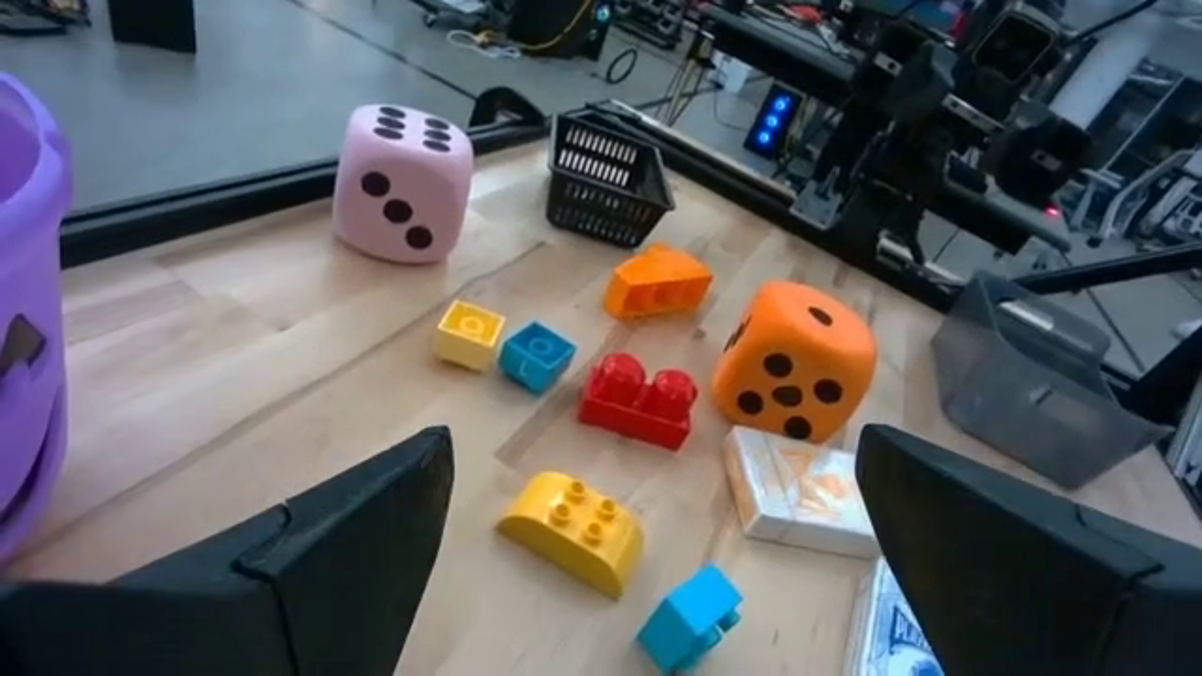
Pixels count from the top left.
(1) Which has the shorter real-world length, the small blue brick near column 536, row 350 or the pink die?
Solution: The small blue brick
(2) In comparison to the yellow brick near column 470, row 327, how is the black basket near column 611, row 194 placed relative to the camera: closer or farther?
Solution: Farther
(3) Does the yellow brick near column 470, row 327 measure less than 0.02 m in width? Reply YES or NO.
Solution: NO
(4) with the black basket near column 611, row 194 as reference, is the yellow brick near column 470, row 327 up or down in the image
Solution: Down
(5) Using the wrist camera's axes, express the position of the small blue brick near column 536, row 350 relative to the yellow brick near column 470, row 327 as left/right, up/down and forward/back distances. (Unit: meters)
Solution: Right: 0.037 m / down: 0.013 m / forward: 0.003 m
